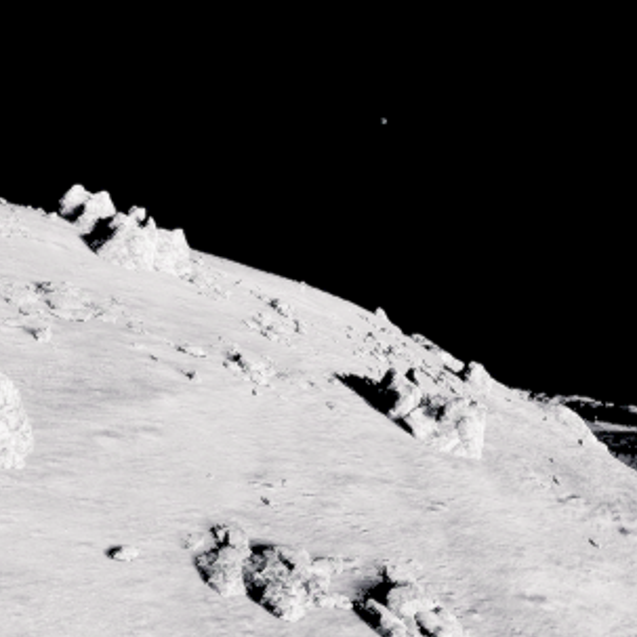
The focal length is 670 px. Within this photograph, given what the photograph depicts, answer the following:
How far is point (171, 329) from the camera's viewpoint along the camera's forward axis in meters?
35.6

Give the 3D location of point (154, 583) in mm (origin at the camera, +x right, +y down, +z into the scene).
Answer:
(-3392, 5698, 16065)

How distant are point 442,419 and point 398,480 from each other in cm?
853

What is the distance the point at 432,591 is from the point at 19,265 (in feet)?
86.6

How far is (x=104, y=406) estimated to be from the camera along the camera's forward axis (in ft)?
79.9

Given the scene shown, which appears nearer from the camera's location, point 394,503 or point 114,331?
point 394,503

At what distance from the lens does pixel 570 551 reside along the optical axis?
26.9 m

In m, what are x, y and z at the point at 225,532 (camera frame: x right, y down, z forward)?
(-2.21, 5.49, 18.71)

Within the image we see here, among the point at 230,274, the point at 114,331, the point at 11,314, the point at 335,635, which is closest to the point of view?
the point at 335,635

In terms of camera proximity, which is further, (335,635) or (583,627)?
(583,627)

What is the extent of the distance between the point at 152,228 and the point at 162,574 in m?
33.6

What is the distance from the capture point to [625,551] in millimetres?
29134

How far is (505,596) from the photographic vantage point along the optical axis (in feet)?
69.0

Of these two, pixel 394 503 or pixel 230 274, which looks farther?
pixel 230 274

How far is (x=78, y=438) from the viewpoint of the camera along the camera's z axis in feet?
70.9

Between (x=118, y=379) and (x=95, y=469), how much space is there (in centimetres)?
739

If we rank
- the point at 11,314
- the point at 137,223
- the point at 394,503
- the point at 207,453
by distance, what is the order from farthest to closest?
the point at 137,223 → the point at 11,314 → the point at 394,503 → the point at 207,453

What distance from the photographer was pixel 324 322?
5392 cm

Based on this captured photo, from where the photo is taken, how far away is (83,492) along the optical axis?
18.7m

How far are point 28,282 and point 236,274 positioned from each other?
22714 millimetres

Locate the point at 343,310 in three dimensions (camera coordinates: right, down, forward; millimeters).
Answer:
(2975, -990, 67241)

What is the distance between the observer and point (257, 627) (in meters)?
15.6

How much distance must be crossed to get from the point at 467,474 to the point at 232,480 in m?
13.9
